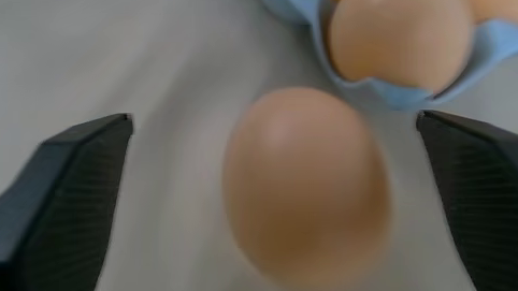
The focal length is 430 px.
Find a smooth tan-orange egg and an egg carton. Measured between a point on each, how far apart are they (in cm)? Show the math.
Smooth tan-orange egg: at (401, 29), depth ~ 12.0 cm
Egg carton: at (505, 39), depth ~ 13.9 cm
Difference across the image ~ 4.1 cm
Depth difference = 13.9 - 12.0 = 1.9 cm
Straight-line distance = sqrt(difference across the image**2 + depth difference**2) = sqrt(4.1**2 + 1.9**2) = 4.5 cm
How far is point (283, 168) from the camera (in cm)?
9.5
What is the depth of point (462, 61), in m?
0.128
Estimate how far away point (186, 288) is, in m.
0.112
